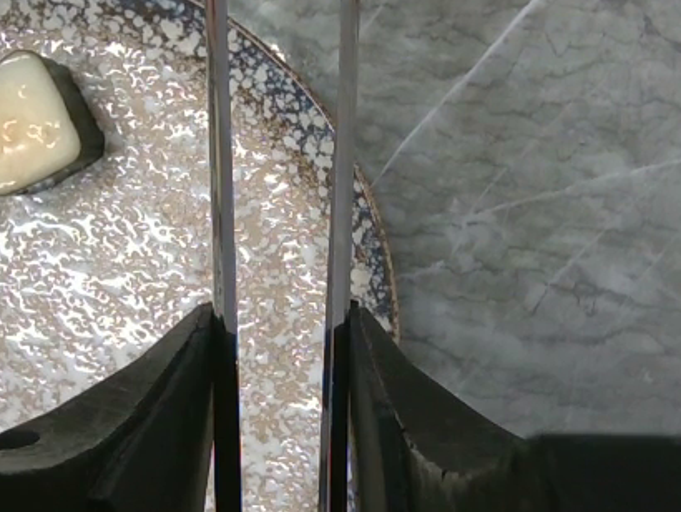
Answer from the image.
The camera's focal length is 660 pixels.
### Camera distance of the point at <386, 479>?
Estimated at 0.067m.

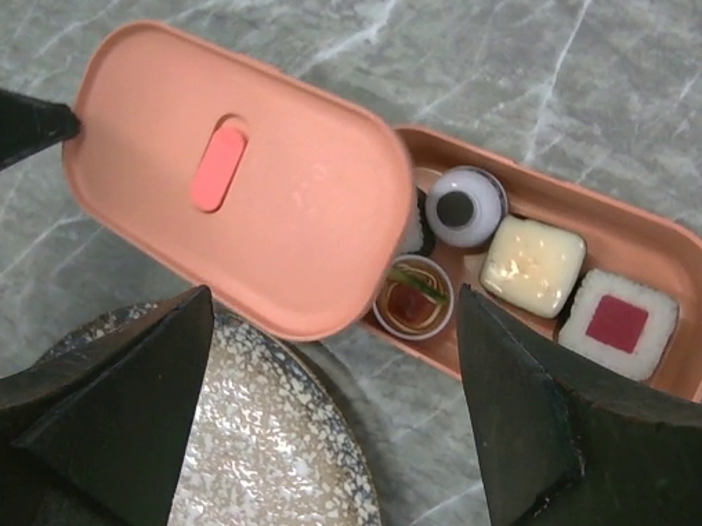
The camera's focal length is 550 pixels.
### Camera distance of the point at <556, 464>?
Estimated at 0.077m.

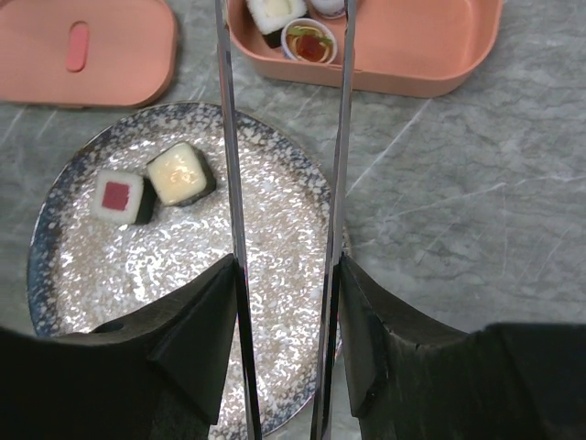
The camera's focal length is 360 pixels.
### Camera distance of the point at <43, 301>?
Estimated at 0.303m.

